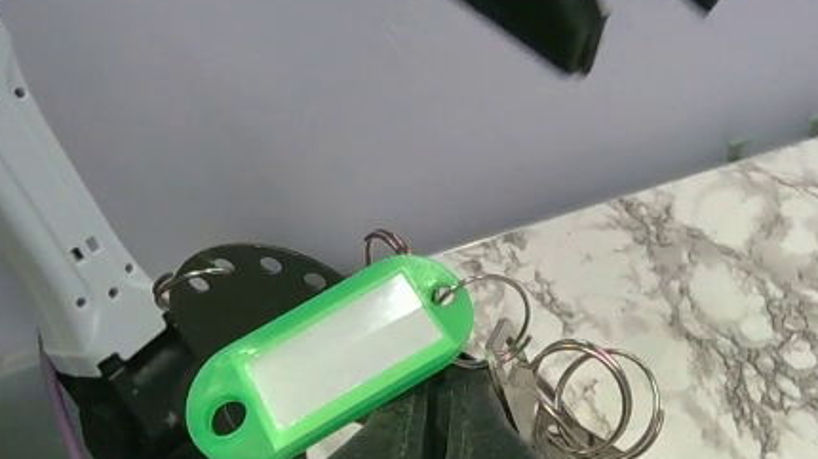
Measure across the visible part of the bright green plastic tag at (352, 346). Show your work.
Actual size ≈ 4.8 cm
Edges: (193, 439), (460, 285)
Size in the image = sqrt((460 - 193)^2 + (439 - 285)^2) = 308 px
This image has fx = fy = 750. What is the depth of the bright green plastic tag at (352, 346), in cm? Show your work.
Depth = focal length * actual size / size in the image = 750 * 4.8 / 308 = 11.7 cm
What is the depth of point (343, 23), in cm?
68.9
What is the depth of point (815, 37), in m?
0.81
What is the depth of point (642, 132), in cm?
81.9
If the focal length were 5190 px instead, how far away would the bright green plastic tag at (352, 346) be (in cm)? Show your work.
Depth = focal length * actual size / size in the image = 5190 * 4.8 / 308 = 80.9 cm
